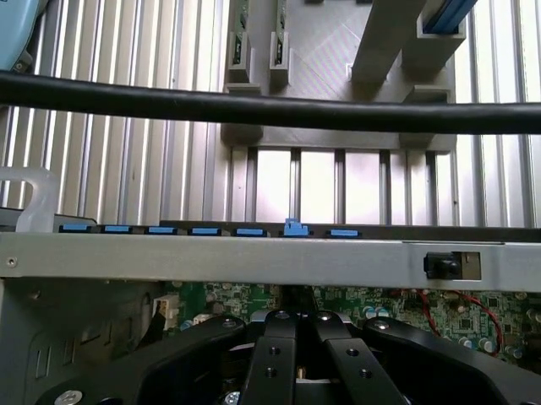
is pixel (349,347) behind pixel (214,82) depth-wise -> nope
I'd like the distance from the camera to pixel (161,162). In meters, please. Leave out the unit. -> 0.306
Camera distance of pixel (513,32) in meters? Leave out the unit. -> 0.303
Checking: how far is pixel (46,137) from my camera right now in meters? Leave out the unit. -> 0.314
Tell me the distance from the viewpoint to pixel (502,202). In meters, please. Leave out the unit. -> 0.283
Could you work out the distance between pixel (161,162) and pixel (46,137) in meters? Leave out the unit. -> 0.117
